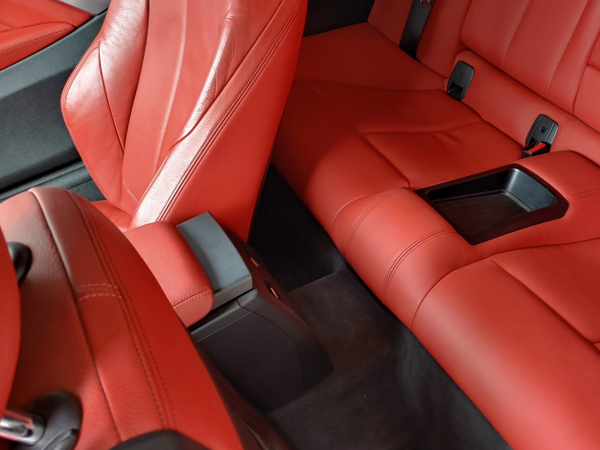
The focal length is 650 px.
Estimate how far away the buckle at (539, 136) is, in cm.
135.8
